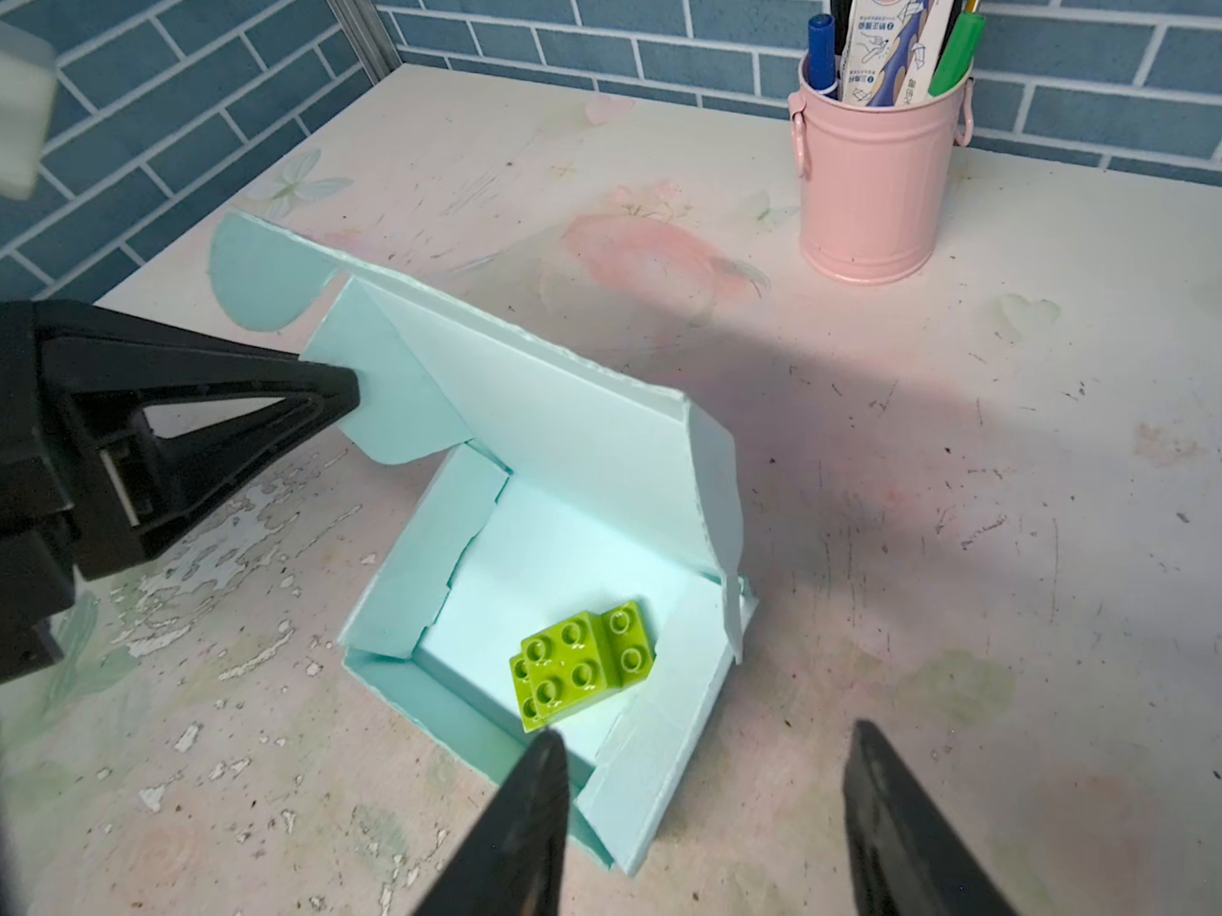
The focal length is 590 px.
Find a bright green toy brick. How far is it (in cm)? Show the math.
Position in the image: (581, 666)
Endpoints: (515, 693), (646, 629)
Size in the image = √((646 − 515)² + (693 − 629)²) = 146 px
Real size ≈ 6.3 cm
Distance from the camera = focal length × real size / size in the image = 590 × 6.3 / 146 = 25.5 cm
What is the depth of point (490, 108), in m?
0.63
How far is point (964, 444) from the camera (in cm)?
33.0
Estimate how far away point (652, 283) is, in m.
0.44
